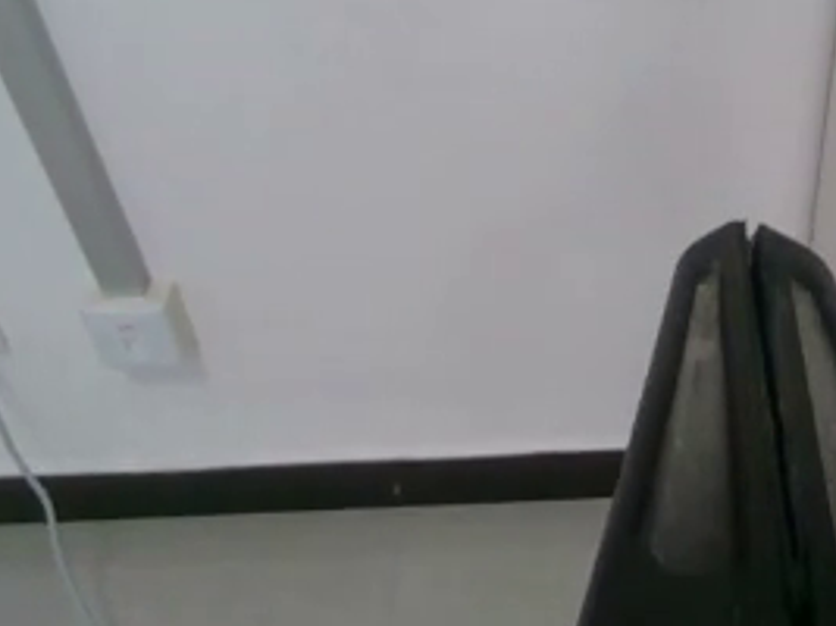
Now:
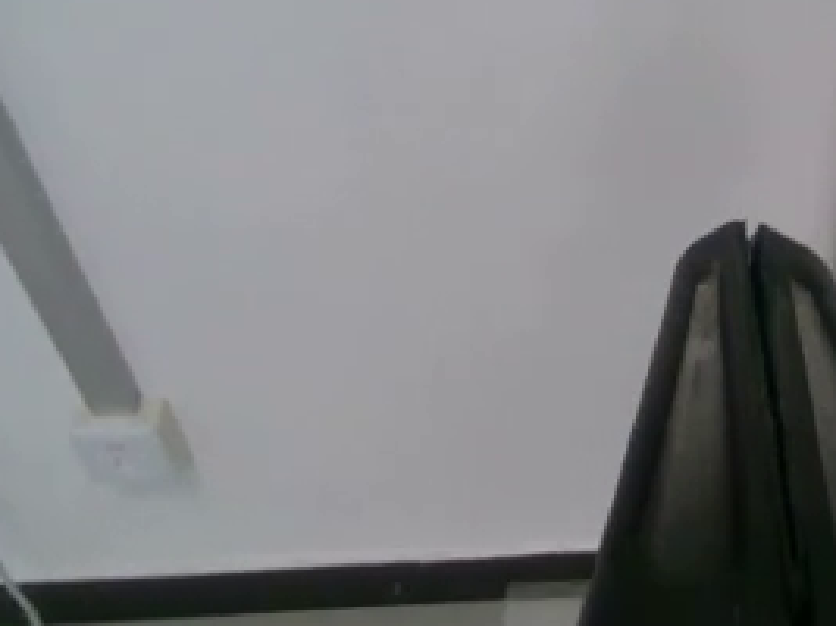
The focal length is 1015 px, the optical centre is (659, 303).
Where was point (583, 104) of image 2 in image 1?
out of view
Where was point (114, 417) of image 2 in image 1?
[124, 298]
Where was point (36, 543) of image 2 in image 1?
[51, 432]
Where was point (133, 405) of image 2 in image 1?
[142, 286]
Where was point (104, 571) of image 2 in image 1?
[114, 465]
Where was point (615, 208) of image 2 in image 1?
[609, 86]
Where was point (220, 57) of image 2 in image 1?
out of view
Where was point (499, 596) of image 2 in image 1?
[496, 499]
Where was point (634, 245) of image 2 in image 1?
[627, 126]
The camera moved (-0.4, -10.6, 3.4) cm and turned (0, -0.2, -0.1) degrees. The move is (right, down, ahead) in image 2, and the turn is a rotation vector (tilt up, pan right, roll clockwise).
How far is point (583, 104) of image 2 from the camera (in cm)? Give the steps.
Match in image 1: out of view, so can't triangulate
Depth by eye ≈ 76.4 cm
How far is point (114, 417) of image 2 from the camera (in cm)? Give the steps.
Match in image 1: (124, 298)
Lens distortion: small
Corrected for the turn = (124, 298) rotated by (0, 0.2, 0.1) degrees = (129, 297)
Shift in y = 297 - 417 = -120 px
Pixels from centre = 297 - 303 = -6 px
Depth = (focal length × move down - pixels from centre × move ahead) / shift = (1015 × (-10.6) - (-6) × 3.4) / (-120) = (-10759 - (-20.4)) / (-120) = -10738.6 / (-120) = 89.5 cm
